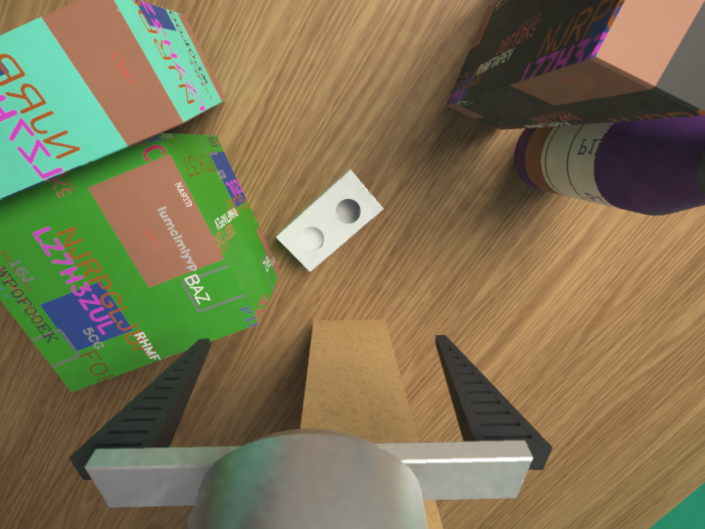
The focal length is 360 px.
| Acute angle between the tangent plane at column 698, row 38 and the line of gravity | 90 deg |
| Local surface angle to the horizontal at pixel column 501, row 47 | 90 deg |
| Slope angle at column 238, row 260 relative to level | 90 deg |
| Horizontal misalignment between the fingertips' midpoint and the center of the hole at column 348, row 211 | 41 millimetres |
